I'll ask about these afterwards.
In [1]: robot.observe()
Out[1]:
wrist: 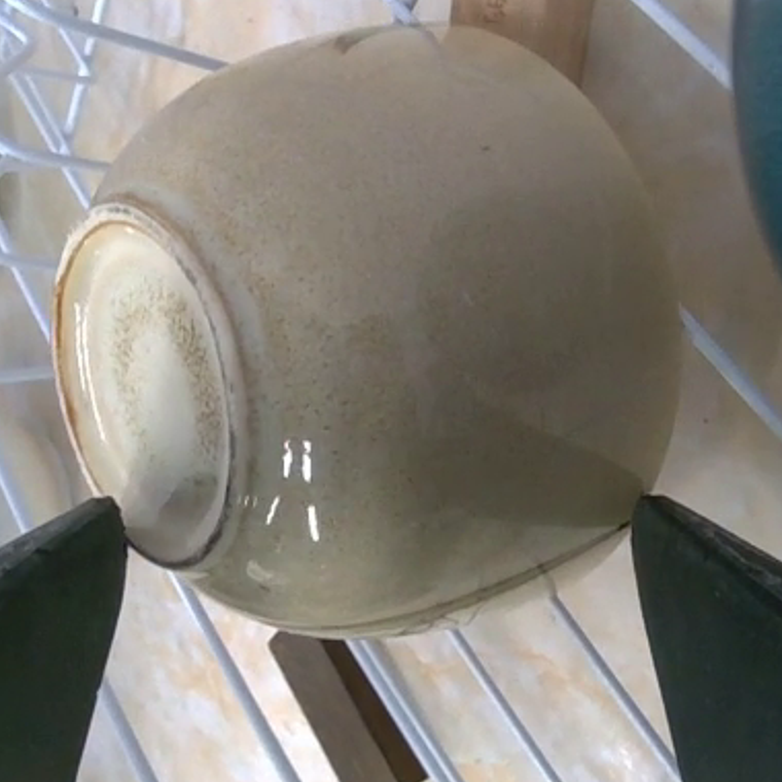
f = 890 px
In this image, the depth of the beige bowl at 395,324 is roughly 0.116 m.
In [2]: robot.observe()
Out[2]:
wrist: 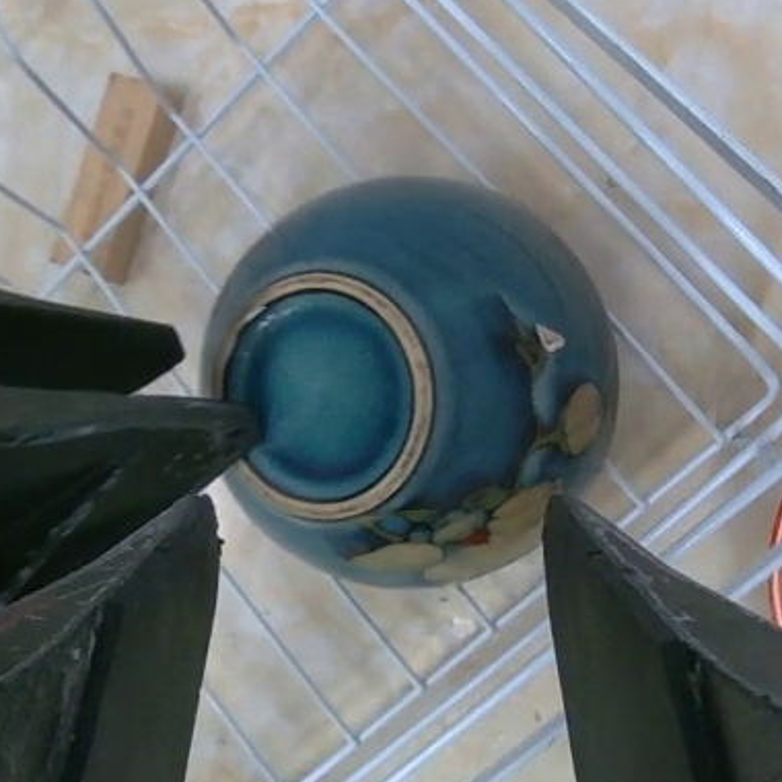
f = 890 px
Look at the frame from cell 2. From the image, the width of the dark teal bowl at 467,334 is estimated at 0.095 m.
